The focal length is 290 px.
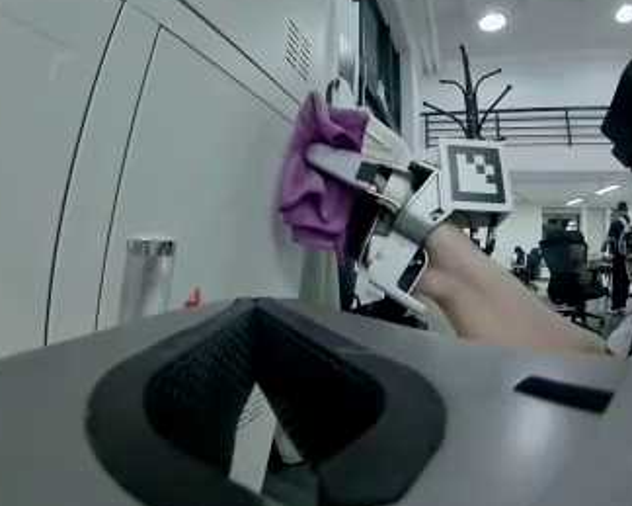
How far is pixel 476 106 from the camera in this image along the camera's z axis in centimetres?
112.2

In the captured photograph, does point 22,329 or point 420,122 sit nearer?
point 22,329

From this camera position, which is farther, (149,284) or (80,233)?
(149,284)

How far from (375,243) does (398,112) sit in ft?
18.28

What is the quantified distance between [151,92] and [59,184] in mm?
86

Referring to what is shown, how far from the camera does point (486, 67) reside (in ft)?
17.37

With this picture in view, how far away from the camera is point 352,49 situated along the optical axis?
1800 millimetres

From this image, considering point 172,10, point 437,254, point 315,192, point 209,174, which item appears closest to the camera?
point 172,10

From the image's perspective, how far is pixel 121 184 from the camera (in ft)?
0.50

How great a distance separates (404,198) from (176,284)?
207 mm

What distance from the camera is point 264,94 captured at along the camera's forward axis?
0.28m

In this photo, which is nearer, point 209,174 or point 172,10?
point 172,10

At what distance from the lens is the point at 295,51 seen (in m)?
0.32

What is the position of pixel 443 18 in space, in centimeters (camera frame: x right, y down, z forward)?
(269.1, -415.5, 437.2)

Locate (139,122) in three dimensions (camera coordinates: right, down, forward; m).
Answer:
(-0.112, -0.079, 0.152)

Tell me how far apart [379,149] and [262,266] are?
1053 mm

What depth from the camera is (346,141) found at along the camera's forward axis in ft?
0.91

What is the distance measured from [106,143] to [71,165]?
26 millimetres

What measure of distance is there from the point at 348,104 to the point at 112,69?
112.3 cm

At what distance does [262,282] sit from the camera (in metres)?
0.34

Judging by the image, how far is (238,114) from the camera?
244 mm

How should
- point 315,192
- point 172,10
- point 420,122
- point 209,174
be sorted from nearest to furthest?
point 172,10 < point 209,174 < point 315,192 < point 420,122

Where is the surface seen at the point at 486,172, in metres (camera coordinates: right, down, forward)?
(0.152, -0.061, 0.246)
